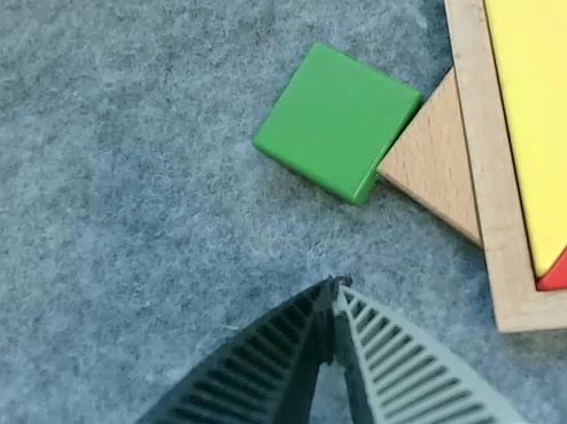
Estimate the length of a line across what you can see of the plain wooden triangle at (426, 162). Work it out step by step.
Physical size ~ 2.4 cm
Endpoints: (378, 171), (467, 156)
Size in the image = sqrt((467 - 378)**2 + (171 - 156)**2) = 90 px
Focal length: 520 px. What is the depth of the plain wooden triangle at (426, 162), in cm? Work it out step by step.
Distance from the camera = focal length * physical size / size in the image = 520 * 2.4 / 90 = 13.9 cm
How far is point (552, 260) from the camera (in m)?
0.124
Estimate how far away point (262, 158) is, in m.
0.162
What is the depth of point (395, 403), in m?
0.088
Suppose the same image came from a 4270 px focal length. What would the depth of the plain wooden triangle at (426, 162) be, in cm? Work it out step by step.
Distance from the camera = focal length * physical size / size in the image = 4270 * 2.4 / 90 = 113.9 cm
